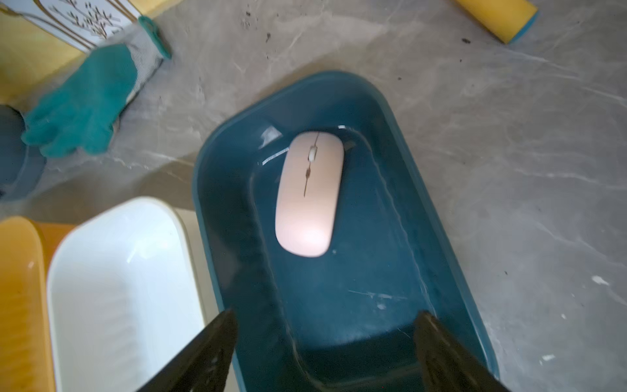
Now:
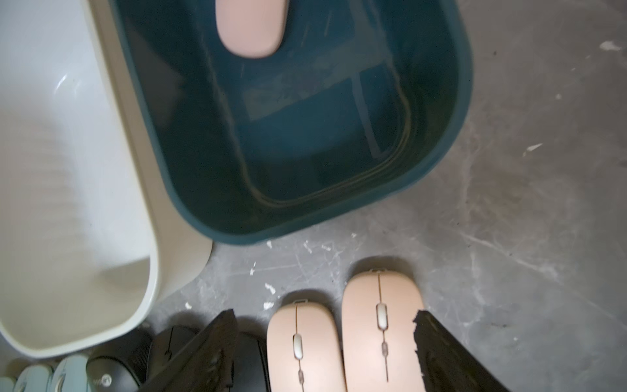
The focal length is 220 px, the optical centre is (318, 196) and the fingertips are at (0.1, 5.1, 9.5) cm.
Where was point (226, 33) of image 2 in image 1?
[283, 237]
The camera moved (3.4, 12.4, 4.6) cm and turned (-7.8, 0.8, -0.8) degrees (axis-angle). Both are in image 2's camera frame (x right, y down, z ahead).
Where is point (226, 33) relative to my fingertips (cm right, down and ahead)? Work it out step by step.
In image 1: (283, 237)
Lens distortion: small, but non-square pixels can throw off triangulation
Depth by eye ≈ 15.7 cm
Right of the camera ≈ -6.6 cm
Down from the camera ≈ -10.9 cm
Offset = (right, down, depth) − fingertips = (-6.6, -10.9, 15.7) − (0.1, 5.1, 9.5) = (-6.7, -16.0, 6.2) cm
Is that point where the fingertips would close? no
